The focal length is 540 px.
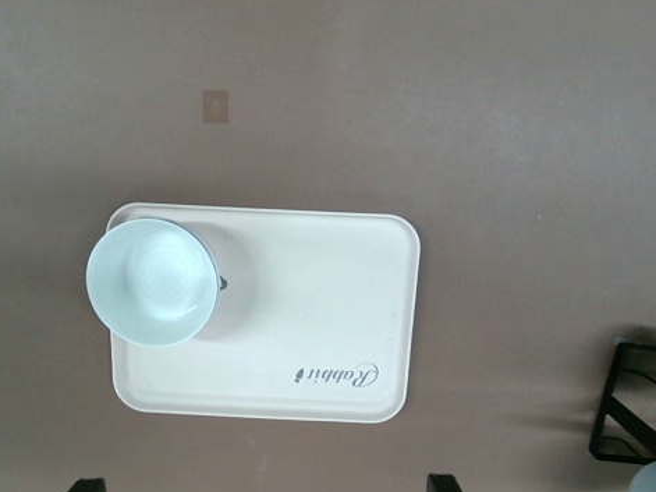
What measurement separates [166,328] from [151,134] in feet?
0.612

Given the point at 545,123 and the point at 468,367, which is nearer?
the point at 545,123

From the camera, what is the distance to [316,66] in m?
0.508

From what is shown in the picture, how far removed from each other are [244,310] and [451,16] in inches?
13.33

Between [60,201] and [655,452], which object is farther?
[60,201]

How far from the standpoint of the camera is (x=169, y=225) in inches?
18.77

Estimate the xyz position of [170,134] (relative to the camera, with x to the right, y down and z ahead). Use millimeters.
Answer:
(-150, -106, 516)

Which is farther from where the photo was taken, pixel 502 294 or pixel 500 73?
pixel 502 294

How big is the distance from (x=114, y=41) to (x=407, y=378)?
436 millimetres

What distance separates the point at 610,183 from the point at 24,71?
0.567 meters

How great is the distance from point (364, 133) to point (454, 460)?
1.193ft

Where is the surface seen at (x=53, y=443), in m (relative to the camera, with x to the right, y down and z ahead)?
(-0.305, 0.220, 0.570)

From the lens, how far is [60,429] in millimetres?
568

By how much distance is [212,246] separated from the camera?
534 mm

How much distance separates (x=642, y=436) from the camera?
495mm

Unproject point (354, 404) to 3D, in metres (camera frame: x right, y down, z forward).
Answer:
(0.028, 0.170, 0.568)

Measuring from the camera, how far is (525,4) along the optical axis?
0.504 metres

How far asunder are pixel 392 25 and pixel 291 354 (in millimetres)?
331

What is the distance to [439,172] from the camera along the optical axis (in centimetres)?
52.9

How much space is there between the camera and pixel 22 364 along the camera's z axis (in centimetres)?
55.3

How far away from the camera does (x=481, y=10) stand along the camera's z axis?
1.653 ft
